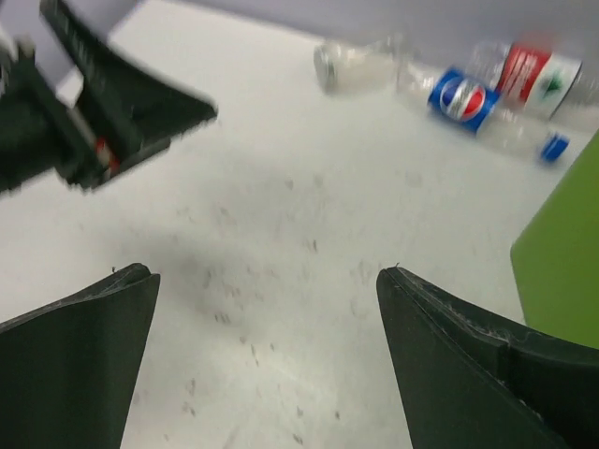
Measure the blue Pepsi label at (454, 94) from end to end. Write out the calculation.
True span ≈ 7.6 cm
Edge pixels: (437, 84), (488, 115)
Span in pixels = √((488 - 437)² + (115 - 84)²) = 60 px
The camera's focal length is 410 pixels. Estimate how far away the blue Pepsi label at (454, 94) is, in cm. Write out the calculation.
Depth = focal length · true span / span in pixels = 410 · 7.6 / 60 = 51.9 cm
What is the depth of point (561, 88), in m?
0.504
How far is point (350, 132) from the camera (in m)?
0.571
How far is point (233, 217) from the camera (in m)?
0.523
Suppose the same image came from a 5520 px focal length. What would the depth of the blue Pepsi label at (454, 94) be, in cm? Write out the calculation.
Depth = focal length · true span / span in pixels = 5520 · 7.6 / 60 = 699.2 cm
